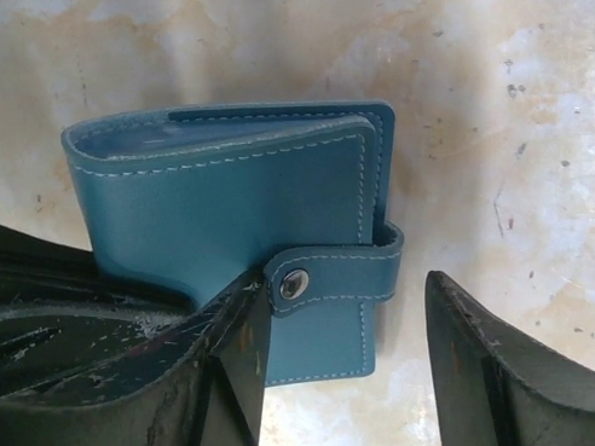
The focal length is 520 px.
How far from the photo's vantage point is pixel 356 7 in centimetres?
15.0

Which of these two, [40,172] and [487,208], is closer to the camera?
[487,208]

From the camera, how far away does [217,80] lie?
0.171m

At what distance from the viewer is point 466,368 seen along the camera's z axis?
9.2 centimetres

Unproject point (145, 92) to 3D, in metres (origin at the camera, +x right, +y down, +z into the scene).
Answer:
(-0.050, -0.044, 0.181)

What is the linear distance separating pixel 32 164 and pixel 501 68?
170mm

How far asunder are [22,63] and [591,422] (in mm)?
206

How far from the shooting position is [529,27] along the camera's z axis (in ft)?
0.447

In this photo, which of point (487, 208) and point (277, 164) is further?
point (487, 208)

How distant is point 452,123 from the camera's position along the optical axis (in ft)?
0.499

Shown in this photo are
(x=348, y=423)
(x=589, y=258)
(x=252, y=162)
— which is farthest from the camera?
(x=348, y=423)

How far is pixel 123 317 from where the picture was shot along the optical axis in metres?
0.146

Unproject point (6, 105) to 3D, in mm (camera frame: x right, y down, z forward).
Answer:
(-104, -43, 200)

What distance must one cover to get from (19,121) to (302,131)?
0.126 metres

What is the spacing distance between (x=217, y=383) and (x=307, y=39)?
10.8 cm

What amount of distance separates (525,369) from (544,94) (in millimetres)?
95

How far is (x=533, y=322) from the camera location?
0.544ft

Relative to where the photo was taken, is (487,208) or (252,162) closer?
(252,162)

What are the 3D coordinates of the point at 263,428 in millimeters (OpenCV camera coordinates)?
(-13, 84, 219)

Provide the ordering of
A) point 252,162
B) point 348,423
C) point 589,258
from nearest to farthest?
1. point 252,162
2. point 589,258
3. point 348,423

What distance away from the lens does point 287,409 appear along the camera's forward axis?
211mm

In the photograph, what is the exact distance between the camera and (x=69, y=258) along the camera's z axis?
0.147 meters

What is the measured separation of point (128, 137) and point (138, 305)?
0.153ft
